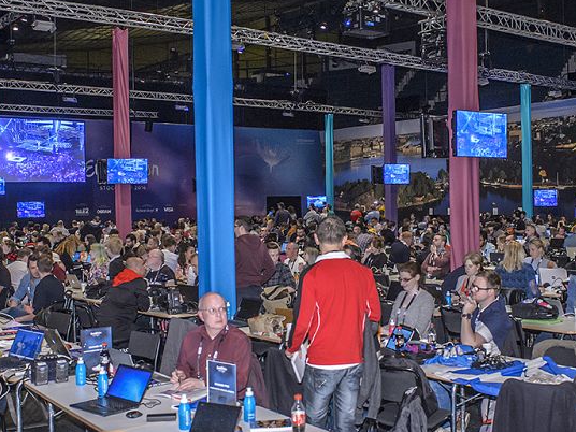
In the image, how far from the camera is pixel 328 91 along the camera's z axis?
30.3 meters

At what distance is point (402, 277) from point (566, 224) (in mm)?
16880

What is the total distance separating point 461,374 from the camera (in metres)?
5.15

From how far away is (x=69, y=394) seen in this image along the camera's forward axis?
4982 millimetres

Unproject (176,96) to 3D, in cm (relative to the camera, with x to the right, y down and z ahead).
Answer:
(-363, -391, 2435)

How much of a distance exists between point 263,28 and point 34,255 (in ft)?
58.0

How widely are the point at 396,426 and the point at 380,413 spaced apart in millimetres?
897

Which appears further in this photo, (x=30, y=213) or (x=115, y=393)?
(x=30, y=213)

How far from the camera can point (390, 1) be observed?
47.4 ft

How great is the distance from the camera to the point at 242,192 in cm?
2943

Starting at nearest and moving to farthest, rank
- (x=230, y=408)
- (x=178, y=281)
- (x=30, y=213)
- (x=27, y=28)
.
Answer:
(x=230, y=408) → (x=178, y=281) → (x=27, y=28) → (x=30, y=213)

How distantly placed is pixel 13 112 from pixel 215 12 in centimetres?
1954

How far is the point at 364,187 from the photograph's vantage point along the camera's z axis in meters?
30.2

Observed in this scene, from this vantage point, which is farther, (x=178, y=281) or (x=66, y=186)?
(x=66, y=186)

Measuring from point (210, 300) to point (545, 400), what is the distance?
7.01 ft

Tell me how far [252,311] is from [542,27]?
13430mm

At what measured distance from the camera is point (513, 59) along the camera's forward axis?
25.7m

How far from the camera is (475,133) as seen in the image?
10200 mm

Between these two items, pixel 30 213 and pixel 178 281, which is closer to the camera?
pixel 178 281

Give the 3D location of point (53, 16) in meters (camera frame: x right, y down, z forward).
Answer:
(-4.87, -4.13, 15.56)

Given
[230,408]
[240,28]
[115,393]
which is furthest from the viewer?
[240,28]

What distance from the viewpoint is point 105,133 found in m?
26.8

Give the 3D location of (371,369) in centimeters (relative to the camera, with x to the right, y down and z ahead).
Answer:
(54, 99, 475)
